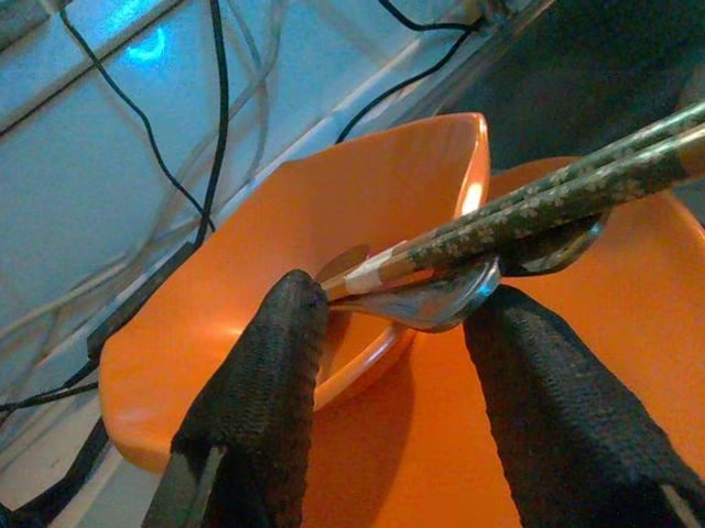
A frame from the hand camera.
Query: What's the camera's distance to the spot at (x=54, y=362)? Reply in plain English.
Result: The camera sees the spot at (x=54, y=362) at a depth of 0.405 metres.
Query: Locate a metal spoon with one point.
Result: (x=441, y=304)
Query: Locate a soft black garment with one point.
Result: There isn't a soft black garment in this view.
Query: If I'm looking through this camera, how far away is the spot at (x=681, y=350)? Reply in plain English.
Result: Along the camera's viewing axis, the spot at (x=681, y=350) is 0.126 metres out.
